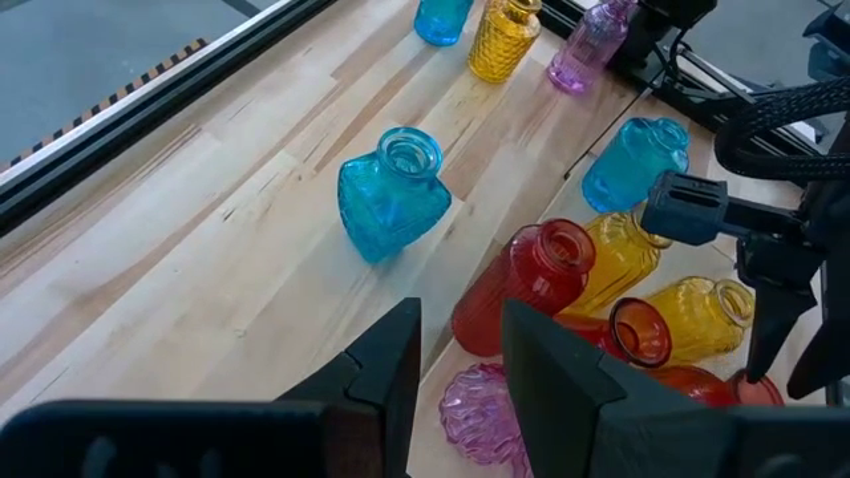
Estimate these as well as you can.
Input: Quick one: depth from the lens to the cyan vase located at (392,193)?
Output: In camera coordinates, the cyan vase located at (392,193) has a depth of 307 millimeters.
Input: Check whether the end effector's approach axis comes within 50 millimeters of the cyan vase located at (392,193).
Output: yes
